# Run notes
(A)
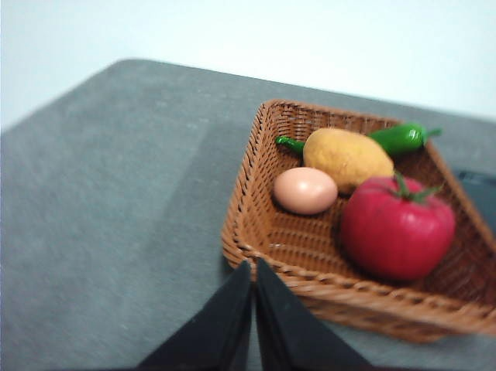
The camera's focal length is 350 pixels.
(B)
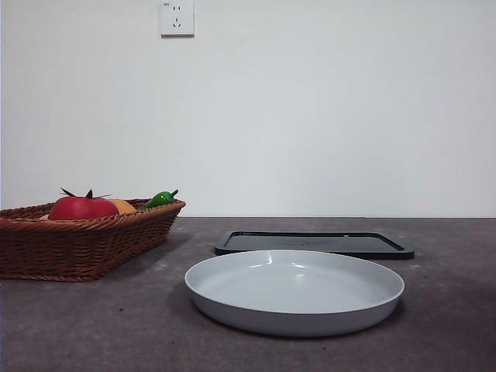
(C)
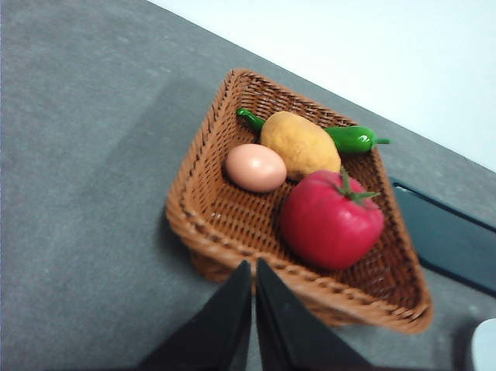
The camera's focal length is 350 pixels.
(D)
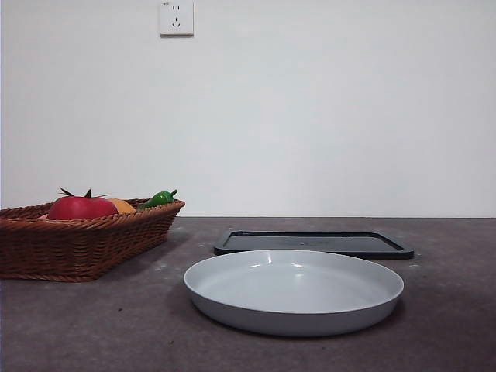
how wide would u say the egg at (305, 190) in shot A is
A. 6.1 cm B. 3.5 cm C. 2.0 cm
A. 6.1 cm
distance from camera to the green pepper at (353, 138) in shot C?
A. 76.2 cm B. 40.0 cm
B. 40.0 cm
